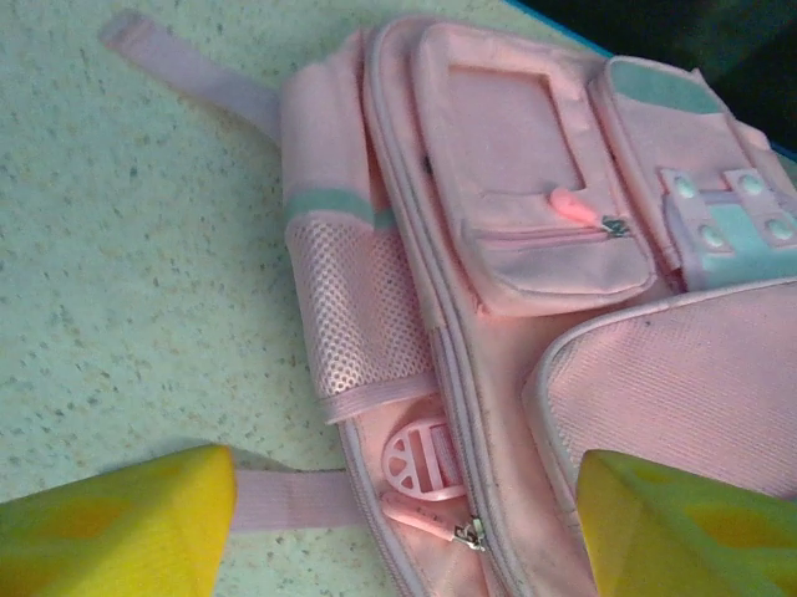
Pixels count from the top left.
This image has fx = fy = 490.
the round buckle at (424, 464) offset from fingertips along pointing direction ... 0.079 m
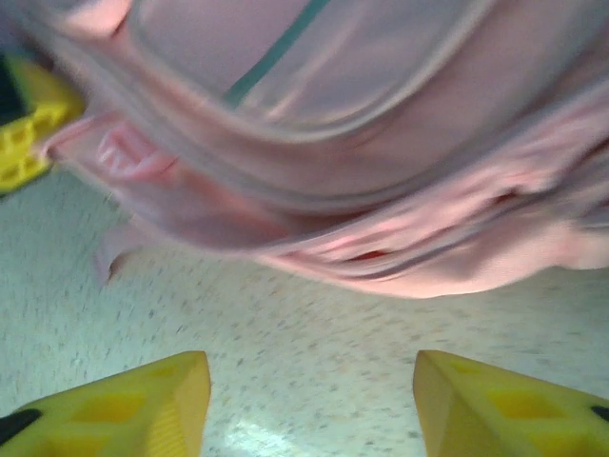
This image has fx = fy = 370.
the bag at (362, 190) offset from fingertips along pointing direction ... 0.075 m
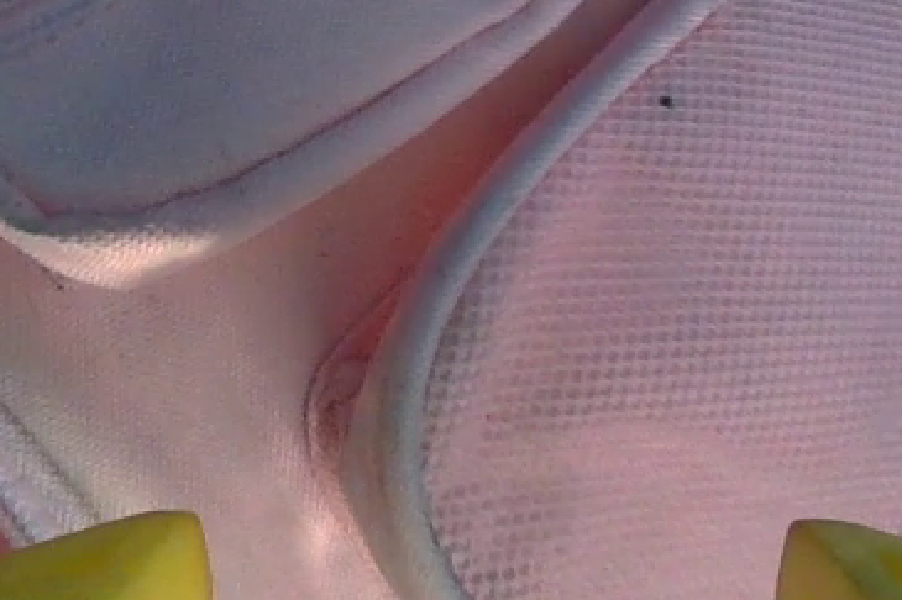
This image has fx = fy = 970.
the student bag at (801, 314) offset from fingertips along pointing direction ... 0.055 m
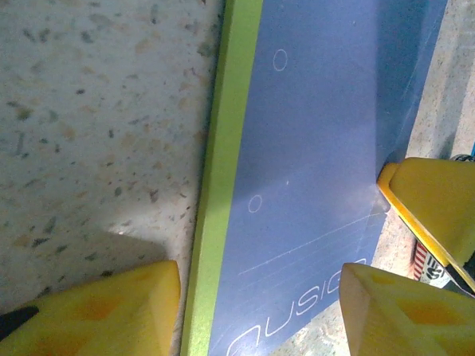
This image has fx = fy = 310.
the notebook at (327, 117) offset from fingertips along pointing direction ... 0.053 m
